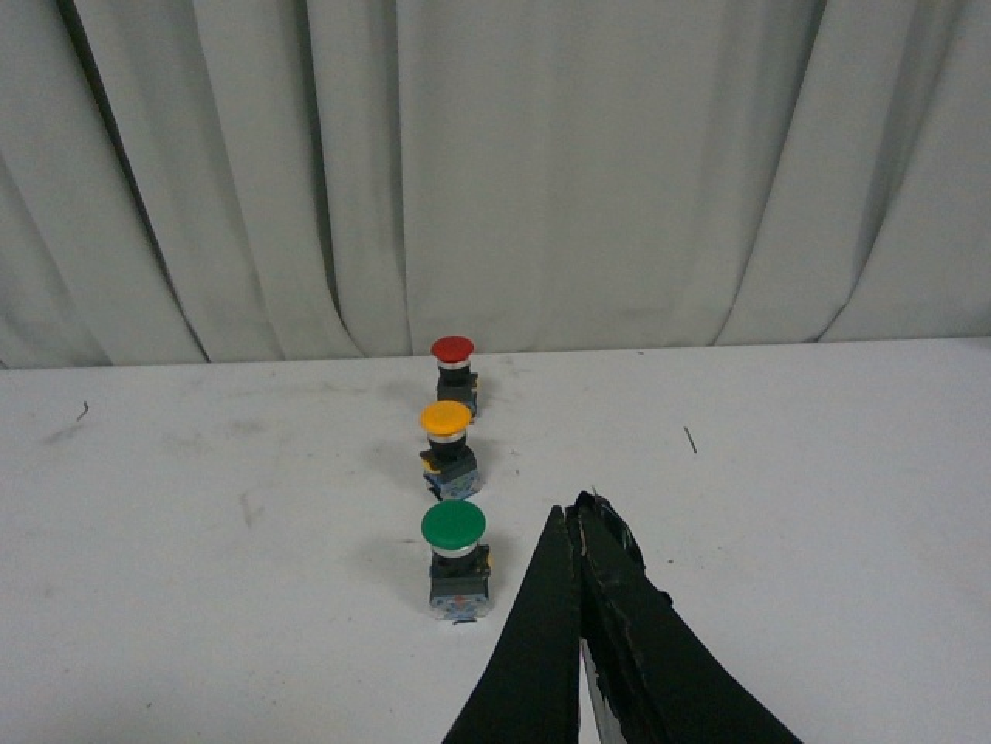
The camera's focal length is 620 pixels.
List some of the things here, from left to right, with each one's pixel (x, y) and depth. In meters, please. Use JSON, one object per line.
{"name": "gray curtain", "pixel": [211, 180], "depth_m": 0.558}
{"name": "yellow push button", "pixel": [443, 419], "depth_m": 0.455}
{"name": "red push button", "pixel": [446, 349], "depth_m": 0.547}
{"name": "green push button", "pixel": [449, 524], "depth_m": 0.362}

